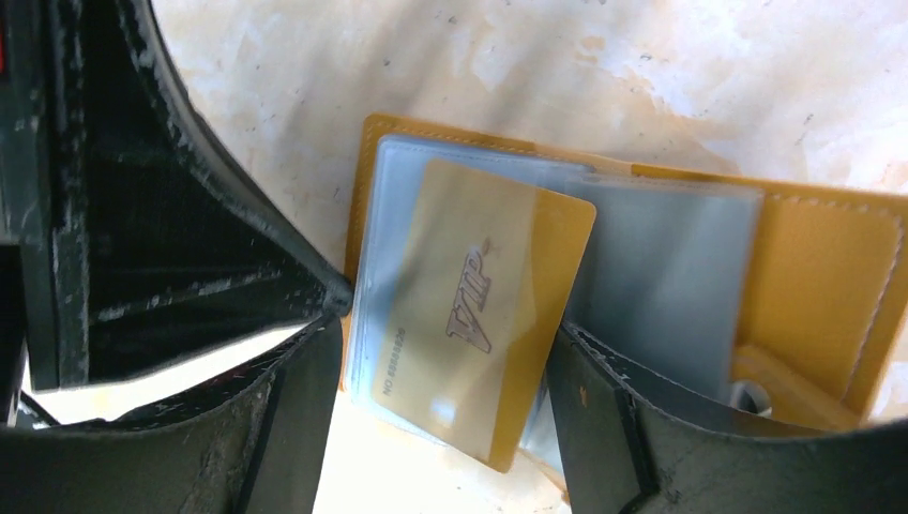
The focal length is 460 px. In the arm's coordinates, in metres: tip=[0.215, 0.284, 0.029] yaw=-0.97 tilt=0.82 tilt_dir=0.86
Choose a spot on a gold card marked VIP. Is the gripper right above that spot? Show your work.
Gold card marked VIP: pixel (481, 321)
Going straight down, the gripper lands at: (441, 323)
Offset right in the image ≈ 0.016 m
Offset up in the image ≈ 0.004 m
Image right, in the arm's axes = (cos(yaw), sin(yaw)) = (cos(-0.97), sin(-0.97)) = (0.565, -0.825)
Image up, in the arm's axes = (-sin(yaw), cos(yaw)) = (0.825, 0.565)
Move = offset right · image right + offset up · image up = 0.016 · (0.565, -0.825) + 0.004 · (0.825, 0.565) = (0.012, -0.011) m
New position = tip + move = (0.215, 0.284) + (0.012, -0.011) = (0.227, 0.273) m
Distance to move = √(0.012² + (-0.011)²) = 0.016 m
Lined up (within 0.02 m)? 0.016 < 0.02, so yes
